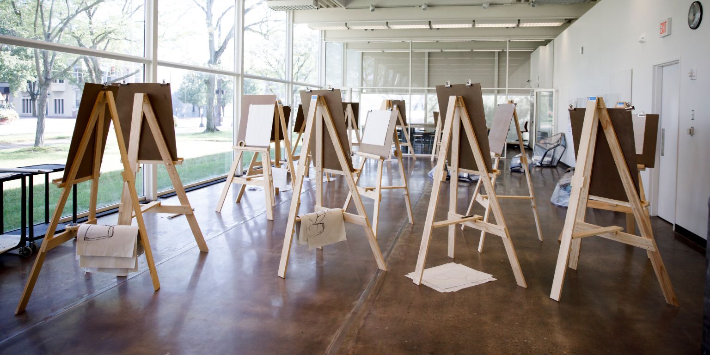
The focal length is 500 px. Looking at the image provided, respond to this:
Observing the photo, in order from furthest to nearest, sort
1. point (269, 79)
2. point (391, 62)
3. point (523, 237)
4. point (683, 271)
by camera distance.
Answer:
point (391, 62) > point (269, 79) > point (523, 237) > point (683, 271)

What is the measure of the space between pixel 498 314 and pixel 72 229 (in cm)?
275

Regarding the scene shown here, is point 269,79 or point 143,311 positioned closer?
point 143,311

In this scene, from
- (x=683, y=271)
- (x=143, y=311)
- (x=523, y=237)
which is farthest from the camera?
(x=523, y=237)

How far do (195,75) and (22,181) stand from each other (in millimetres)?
4165

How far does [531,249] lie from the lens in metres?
4.43

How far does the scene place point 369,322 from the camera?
2.85 m

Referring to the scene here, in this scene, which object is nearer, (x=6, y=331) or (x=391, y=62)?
(x=6, y=331)

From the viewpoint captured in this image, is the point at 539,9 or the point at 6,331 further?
the point at 539,9

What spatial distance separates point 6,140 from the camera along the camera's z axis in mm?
4812

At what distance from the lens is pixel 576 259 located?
12.8ft

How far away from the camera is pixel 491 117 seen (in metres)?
14.9

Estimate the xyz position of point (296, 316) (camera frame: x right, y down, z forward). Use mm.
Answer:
(-344, 817, 2928)

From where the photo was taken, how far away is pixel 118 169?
6309 millimetres

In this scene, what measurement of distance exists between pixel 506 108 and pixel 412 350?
10.5 feet

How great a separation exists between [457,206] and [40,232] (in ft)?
15.0

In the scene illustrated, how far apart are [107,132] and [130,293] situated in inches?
45.5

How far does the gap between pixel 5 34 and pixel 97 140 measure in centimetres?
205

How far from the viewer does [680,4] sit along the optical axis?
5371 mm

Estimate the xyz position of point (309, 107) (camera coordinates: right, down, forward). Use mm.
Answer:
(-352, -537, 3844)

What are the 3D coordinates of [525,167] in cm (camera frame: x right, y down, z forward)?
(167, -10, 486)

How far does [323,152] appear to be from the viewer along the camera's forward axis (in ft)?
13.6

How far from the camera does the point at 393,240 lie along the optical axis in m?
4.72
